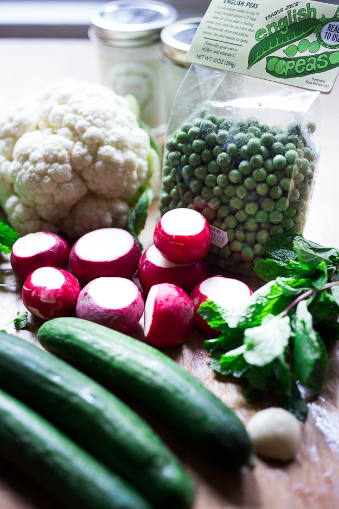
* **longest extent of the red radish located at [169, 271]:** 4.5 centimetres
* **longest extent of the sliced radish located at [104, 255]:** 4.7 centimetres
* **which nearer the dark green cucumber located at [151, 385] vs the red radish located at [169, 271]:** The dark green cucumber
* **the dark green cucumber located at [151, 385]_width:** 2.8 centimetres
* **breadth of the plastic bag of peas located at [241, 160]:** 13.0 centimetres
